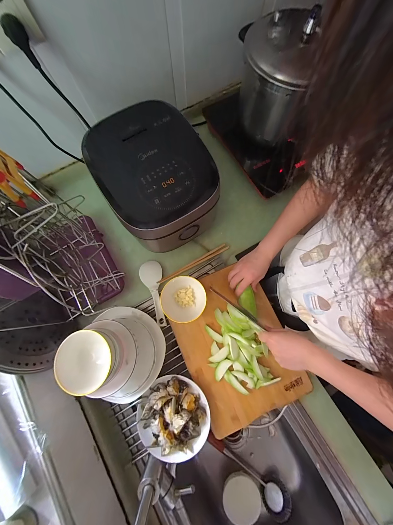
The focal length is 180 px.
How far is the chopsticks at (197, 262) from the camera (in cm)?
56.3
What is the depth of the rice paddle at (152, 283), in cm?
54.2
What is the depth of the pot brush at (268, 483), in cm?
59.9
